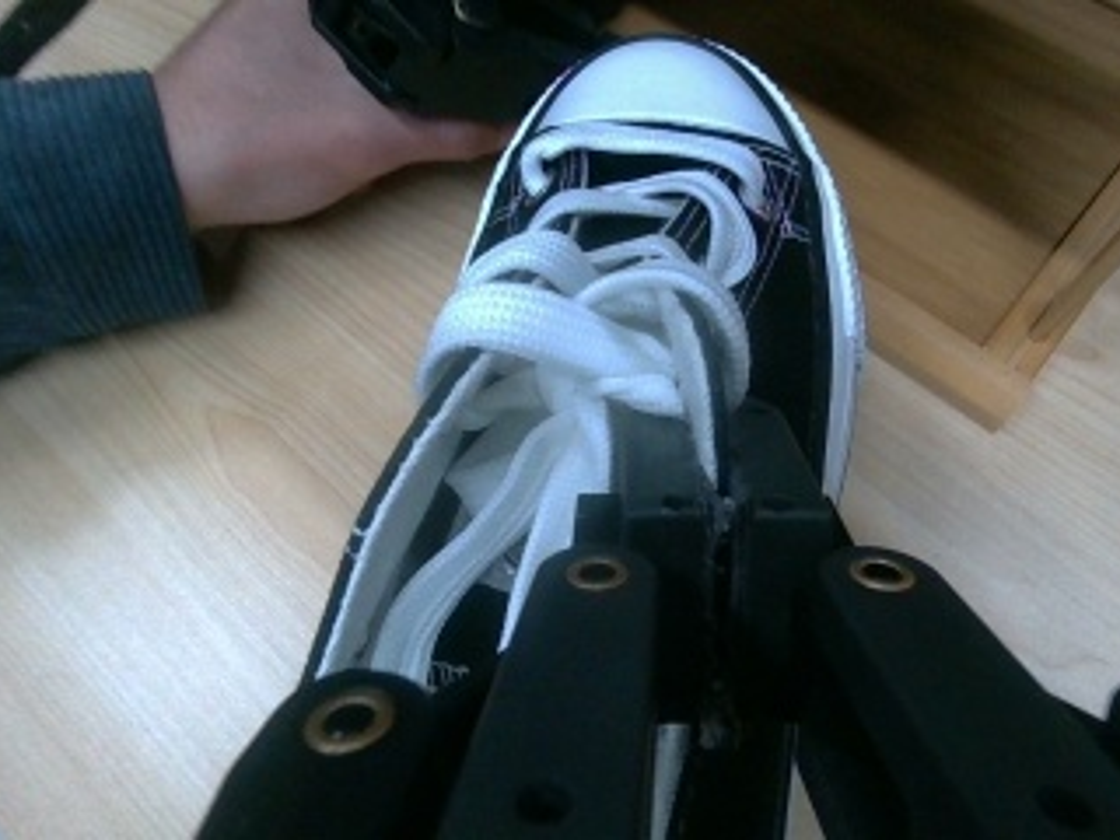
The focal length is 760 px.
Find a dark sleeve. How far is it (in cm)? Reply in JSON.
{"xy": [33, 243], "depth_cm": 22.0}
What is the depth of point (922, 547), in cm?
24.9
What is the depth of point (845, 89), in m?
0.321
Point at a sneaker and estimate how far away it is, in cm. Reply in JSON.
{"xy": [659, 295], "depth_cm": 11.7}
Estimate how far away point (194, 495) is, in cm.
26.3
